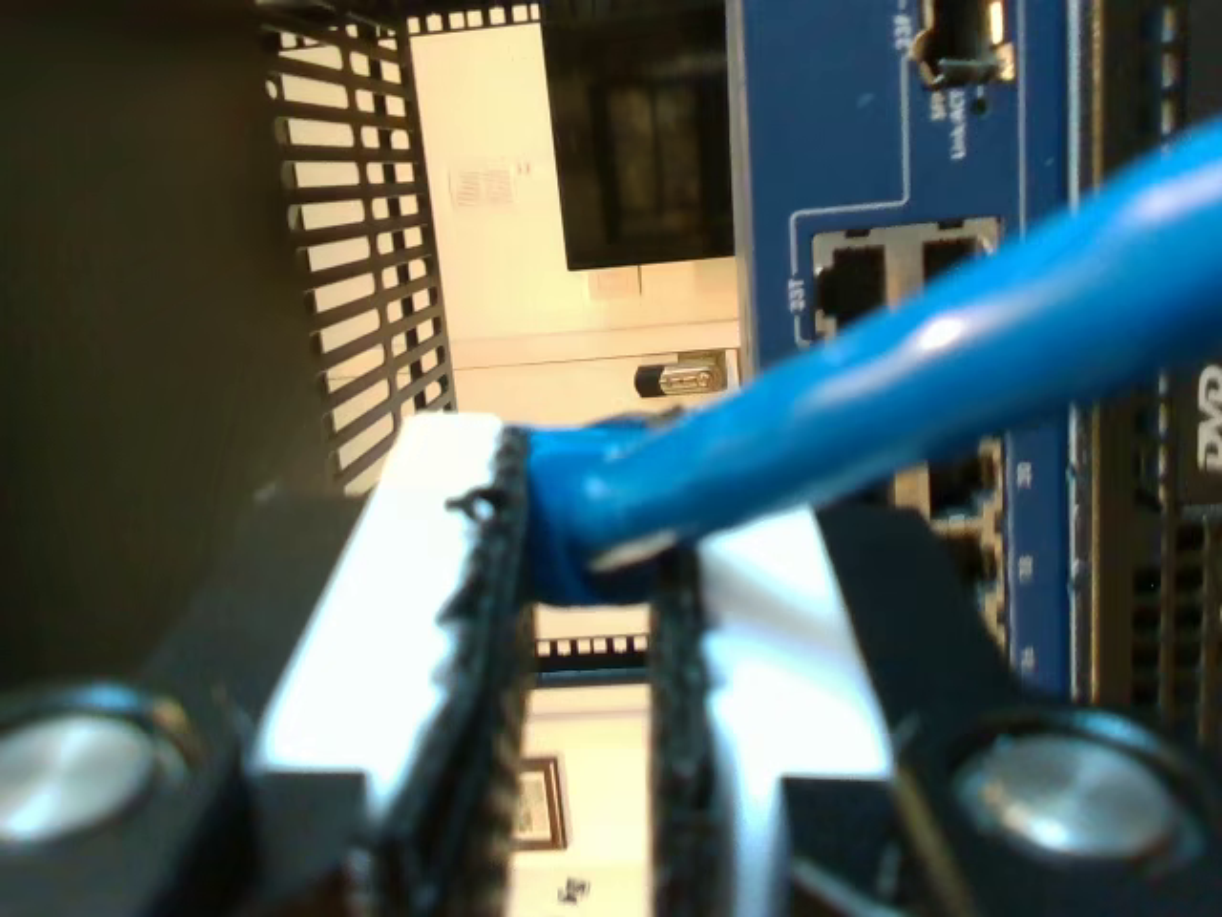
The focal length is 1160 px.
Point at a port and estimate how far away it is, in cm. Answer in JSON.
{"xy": [961, 48], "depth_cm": 16.1}
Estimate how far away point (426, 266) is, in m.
0.570
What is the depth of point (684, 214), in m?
2.755
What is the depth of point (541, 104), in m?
2.733
